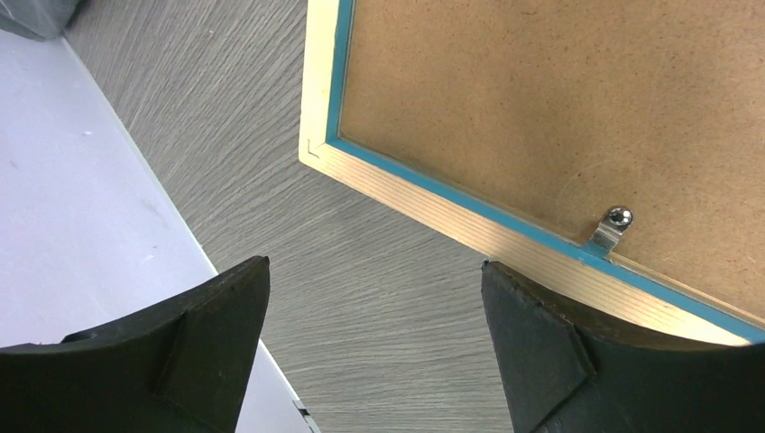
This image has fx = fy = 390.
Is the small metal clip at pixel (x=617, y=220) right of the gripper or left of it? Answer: right
